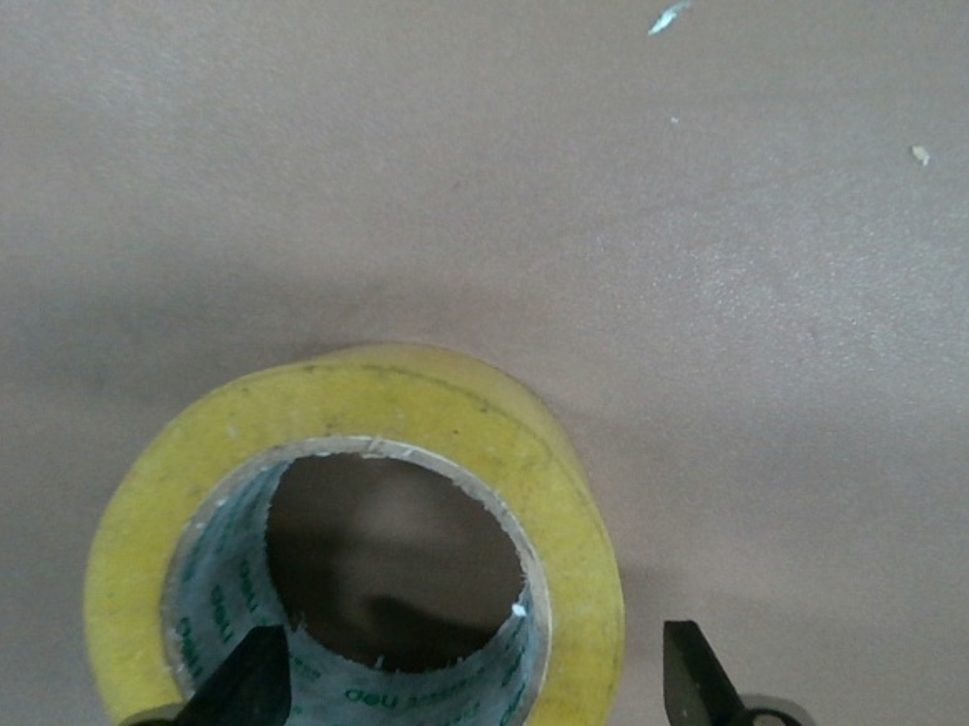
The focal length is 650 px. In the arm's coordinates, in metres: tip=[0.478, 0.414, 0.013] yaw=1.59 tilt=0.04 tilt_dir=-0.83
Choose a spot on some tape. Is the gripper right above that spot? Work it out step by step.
Tape: at (506, 721)
Spot straight below the gripper: (478, 623)
Error right in the image ≈ 0.008 m
Error up in the image ≈ -0.004 m
Image right, in the arm's axes = (cos(yaw), sin(yaw)) = (cos(1.59), sin(1.59)) = (-0.019, 1.000)
Image up, in the arm's axes = (-sin(yaw), cos(yaw)) = (-1.000, -0.019)
Move = error right · image right + error up · image up = 0.008 · (-0.019, 1.000) + (-0.004) · (-1.000, -0.019) = (0.004, 0.008) m
Target = tip + move = (0.478, 0.414) + (0.004, 0.008) = (0.482, 0.422) m
Length of the move = √(0.004² + 0.008²) = 0.009 m
Lined up (within 0.02 m)? 0.009 < 0.02, so yes
